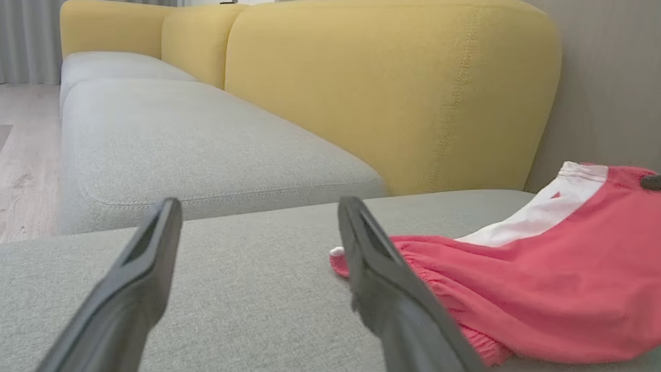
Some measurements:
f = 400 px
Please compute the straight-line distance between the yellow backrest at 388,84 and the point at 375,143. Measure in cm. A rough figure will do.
12 cm
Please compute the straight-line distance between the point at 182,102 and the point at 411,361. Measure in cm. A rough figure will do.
103 cm
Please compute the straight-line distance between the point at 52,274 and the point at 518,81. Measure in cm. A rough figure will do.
79 cm
